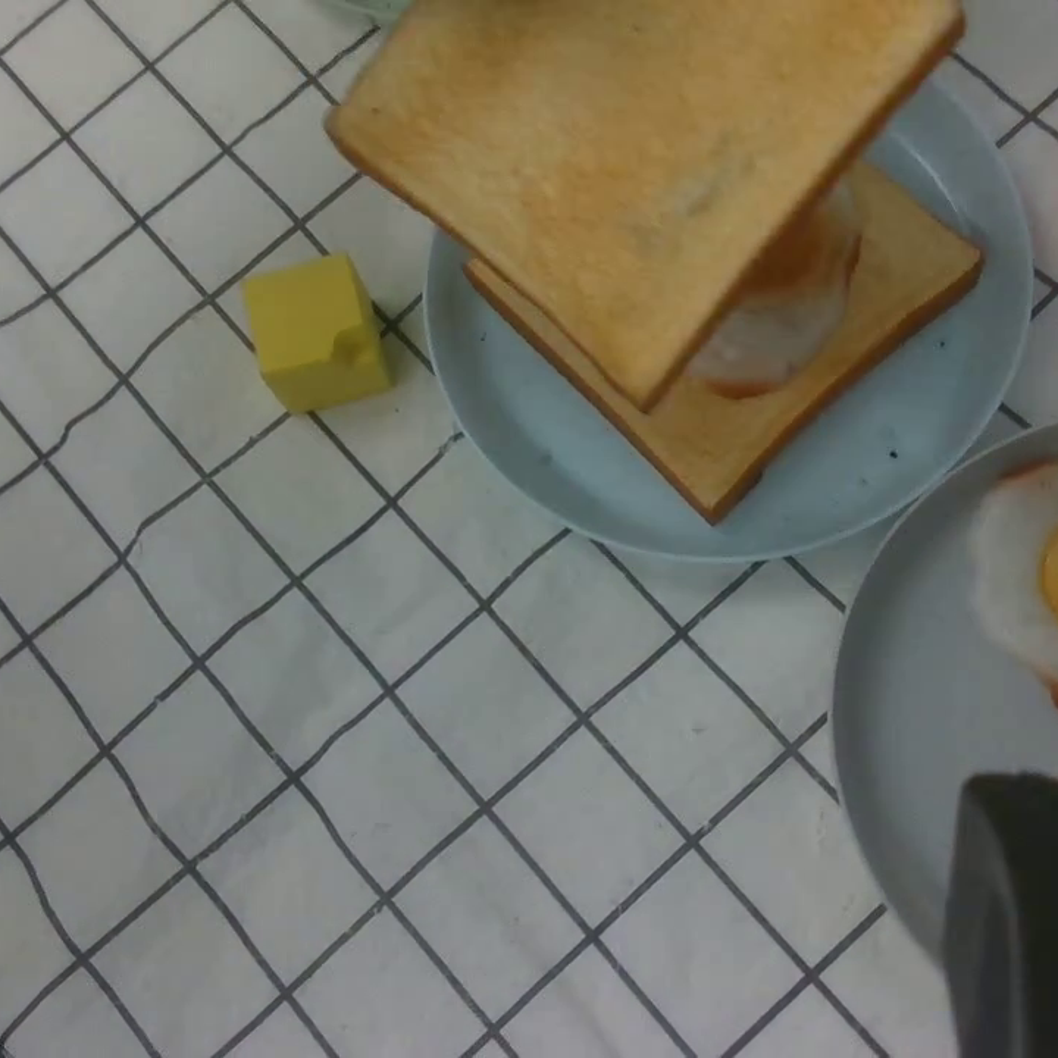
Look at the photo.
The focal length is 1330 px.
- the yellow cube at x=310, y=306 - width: 4 cm
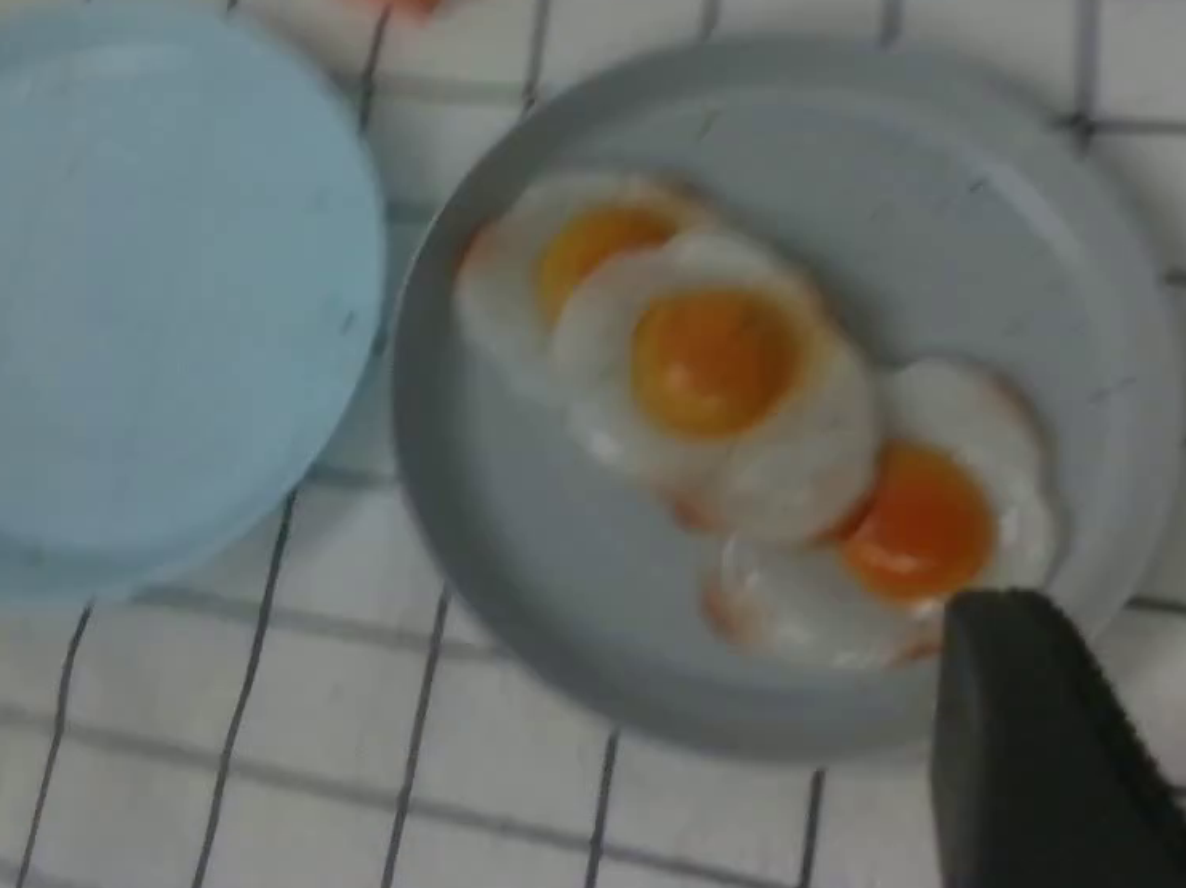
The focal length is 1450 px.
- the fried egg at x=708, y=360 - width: 9 cm
